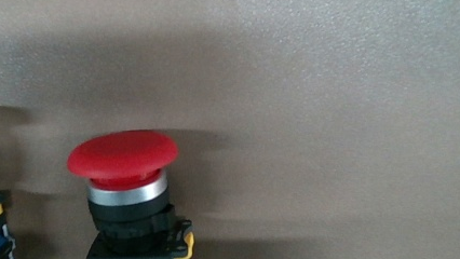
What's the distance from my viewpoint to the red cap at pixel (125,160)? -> 0.141m
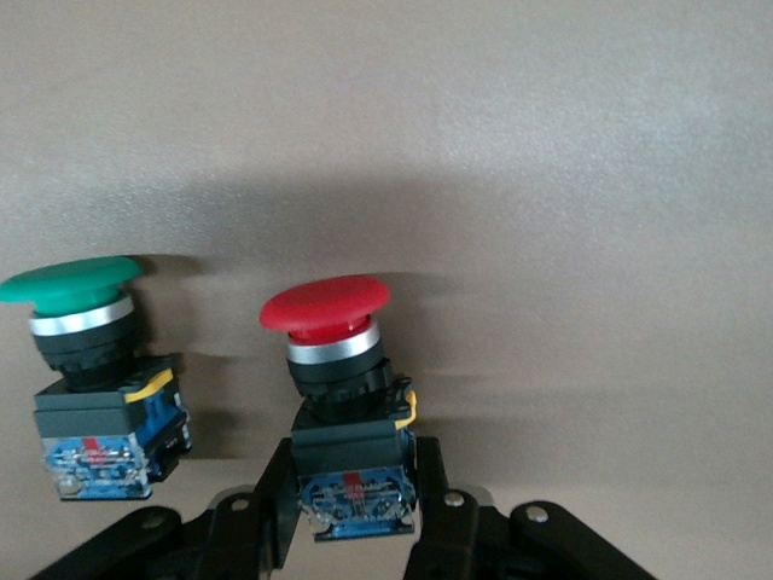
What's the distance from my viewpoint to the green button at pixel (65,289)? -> 0.140m
